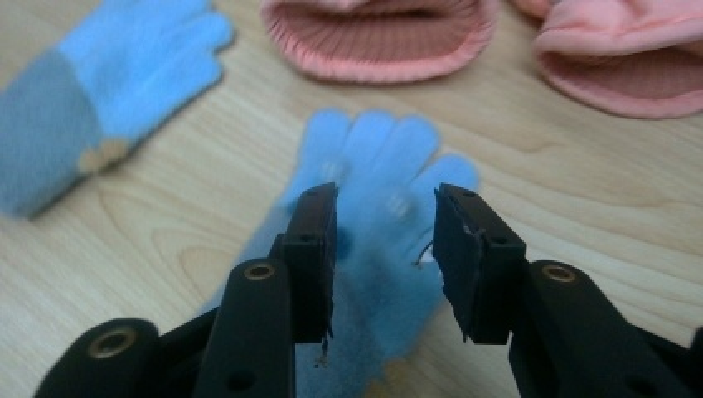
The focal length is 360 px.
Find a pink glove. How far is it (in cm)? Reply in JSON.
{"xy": [352, 40], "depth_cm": 15.8}
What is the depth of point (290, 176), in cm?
15.4
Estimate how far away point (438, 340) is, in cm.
12.7
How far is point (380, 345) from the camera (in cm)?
10.4
